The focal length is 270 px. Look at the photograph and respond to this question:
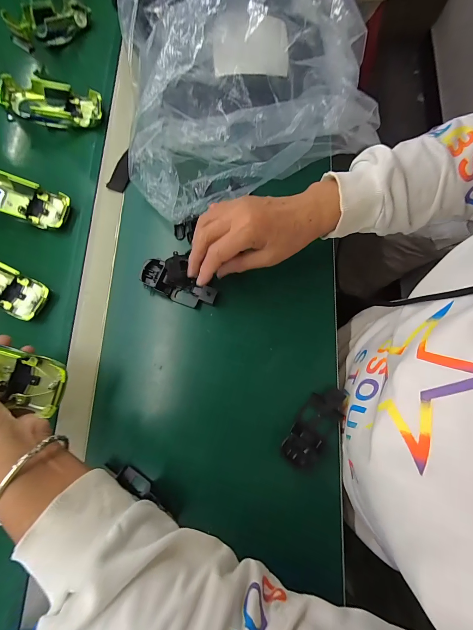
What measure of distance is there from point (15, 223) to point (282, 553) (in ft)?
1.721

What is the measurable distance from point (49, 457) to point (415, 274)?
1.080 m

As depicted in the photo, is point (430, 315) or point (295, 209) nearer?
point (430, 315)

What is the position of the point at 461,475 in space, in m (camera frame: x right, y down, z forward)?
(0.134, 0.097, 0.160)

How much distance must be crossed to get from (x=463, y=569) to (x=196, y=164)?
0.473 m

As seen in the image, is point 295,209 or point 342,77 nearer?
point 295,209

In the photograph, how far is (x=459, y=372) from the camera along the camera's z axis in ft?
0.626

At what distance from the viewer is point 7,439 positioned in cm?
19.4

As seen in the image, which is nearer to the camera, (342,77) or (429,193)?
(429,193)

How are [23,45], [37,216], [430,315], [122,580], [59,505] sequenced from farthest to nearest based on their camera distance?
1. [23,45]
2. [37,216]
3. [430,315]
4. [59,505]
5. [122,580]

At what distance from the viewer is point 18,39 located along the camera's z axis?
16.96 inches

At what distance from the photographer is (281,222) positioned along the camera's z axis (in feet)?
0.878

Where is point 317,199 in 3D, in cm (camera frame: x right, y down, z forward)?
(8.3, -11.8, 28.3)

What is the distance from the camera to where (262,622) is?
17.0 cm

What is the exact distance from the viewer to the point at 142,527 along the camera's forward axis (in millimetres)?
192

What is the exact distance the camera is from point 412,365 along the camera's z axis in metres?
0.218

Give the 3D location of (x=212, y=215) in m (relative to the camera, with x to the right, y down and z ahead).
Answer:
(-0.026, -0.103, 0.285)

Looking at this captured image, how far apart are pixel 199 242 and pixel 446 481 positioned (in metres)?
0.274

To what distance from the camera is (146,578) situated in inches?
6.50

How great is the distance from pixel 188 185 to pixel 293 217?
7.50 inches

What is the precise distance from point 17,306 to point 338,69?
487 mm

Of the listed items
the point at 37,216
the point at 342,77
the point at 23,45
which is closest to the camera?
the point at 342,77

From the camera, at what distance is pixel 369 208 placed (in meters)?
0.281
